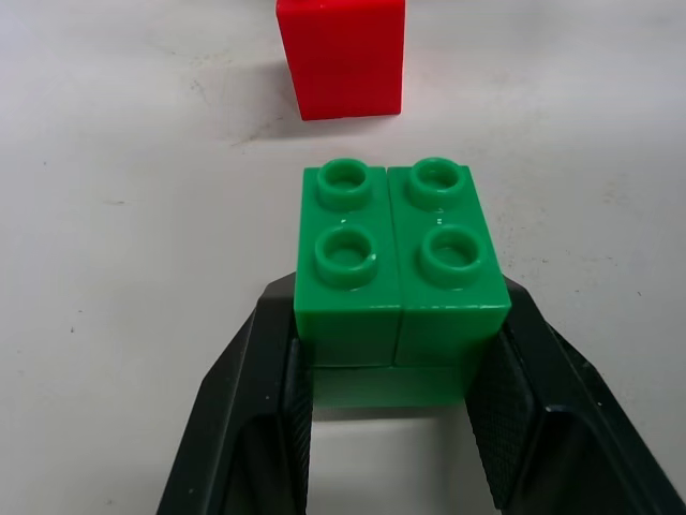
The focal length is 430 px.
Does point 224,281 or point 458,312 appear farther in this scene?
point 224,281

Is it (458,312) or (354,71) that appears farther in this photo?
(354,71)

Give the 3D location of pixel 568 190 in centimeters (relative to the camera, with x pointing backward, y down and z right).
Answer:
(-11.0, -1.8, 5.9)

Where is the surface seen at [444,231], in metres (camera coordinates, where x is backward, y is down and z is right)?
(-0.070, -0.004, 0.017)

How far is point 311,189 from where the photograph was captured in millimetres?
81

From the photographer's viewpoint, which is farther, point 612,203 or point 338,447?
point 612,203

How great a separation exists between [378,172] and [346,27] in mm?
42

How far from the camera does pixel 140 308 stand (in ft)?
0.33

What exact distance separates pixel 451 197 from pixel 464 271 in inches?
0.67

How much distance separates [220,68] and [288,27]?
0.05 metres

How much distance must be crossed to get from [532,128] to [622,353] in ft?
0.22

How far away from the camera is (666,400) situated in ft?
0.27

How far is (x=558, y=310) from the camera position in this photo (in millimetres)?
92

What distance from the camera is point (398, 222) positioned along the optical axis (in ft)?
0.25

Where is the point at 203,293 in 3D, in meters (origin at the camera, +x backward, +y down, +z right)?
(-0.100, 0.008, -0.033)

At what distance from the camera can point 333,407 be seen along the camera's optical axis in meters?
0.08

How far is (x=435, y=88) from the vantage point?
0.422ft

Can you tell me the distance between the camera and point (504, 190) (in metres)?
0.11

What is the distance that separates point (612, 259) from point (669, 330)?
1.9cm

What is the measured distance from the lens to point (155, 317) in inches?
3.90
